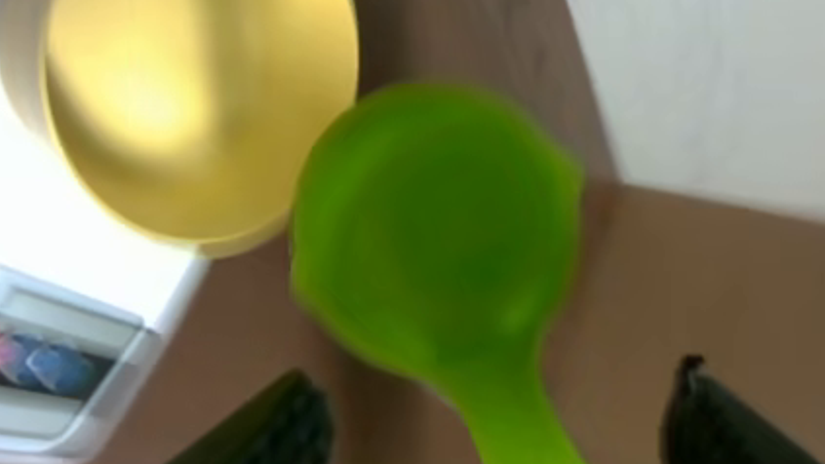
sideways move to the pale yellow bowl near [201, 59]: 11.5 centimeters to the left.
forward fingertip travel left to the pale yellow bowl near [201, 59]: 16.6 centimeters.
